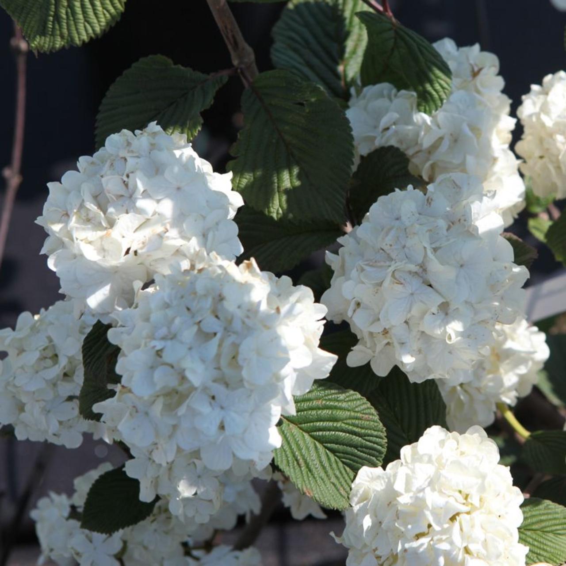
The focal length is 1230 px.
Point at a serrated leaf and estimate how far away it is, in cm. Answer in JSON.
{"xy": [292, 150], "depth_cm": 45.6}
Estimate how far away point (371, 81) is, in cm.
50.4
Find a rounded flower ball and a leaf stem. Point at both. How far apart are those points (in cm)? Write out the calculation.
Rounded flower ball: at (211, 376), depth ≈ 36.4 cm
Leaf stem: at (513, 420), depth ≈ 53.7 cm
Offset in the image plane ≈ 12.6 cm
Depth offset = 53.7 − 36.4 = 17.3 cm
Distance = √(offset in the image plane² + depth offset²) = √(12.6² + 17.3²) = 21.4 cm
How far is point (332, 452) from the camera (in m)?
0.420
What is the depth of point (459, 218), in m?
0.418
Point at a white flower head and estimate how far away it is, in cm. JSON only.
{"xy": [426, 280], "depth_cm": 41.3}
